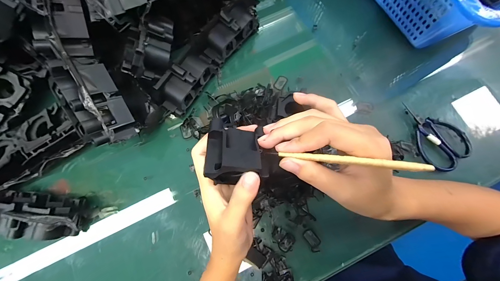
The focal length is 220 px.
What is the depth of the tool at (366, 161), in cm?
15.3
